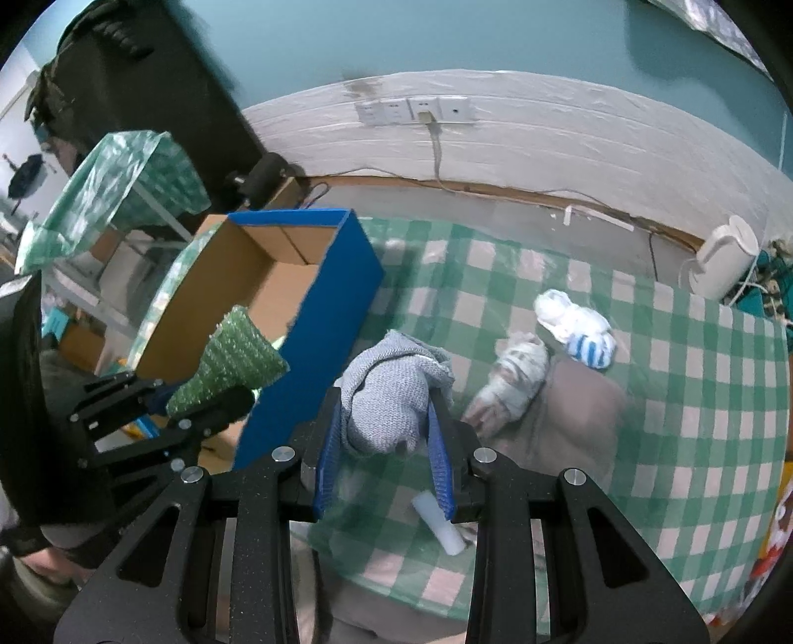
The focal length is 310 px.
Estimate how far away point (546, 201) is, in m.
0.78
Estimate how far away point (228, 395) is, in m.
0.15
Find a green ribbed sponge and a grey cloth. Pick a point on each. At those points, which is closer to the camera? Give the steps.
Green ribbed sponge: pixel (238, 356), depth ≈ 16.0 cm
Grey cloth: pixel (386, 383), depth ≈ 11.2 cm
Comparison: 11.2 < 16.0
Closer: grey cloth
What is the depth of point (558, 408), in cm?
24.4
